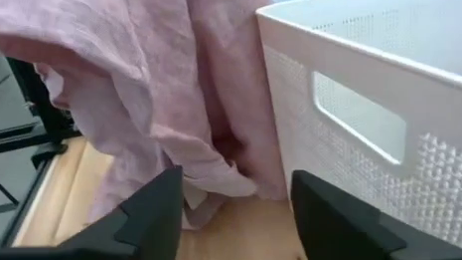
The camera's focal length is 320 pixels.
[INFO] lateral gap from the fingertips to the pink garment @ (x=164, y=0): left by 4.4 cm
[INFO] remaining fingertip advance to the pink garment: 16.3 cm
[INFO] Hand cam up/down from the gripper's centerline for the pink garment: up
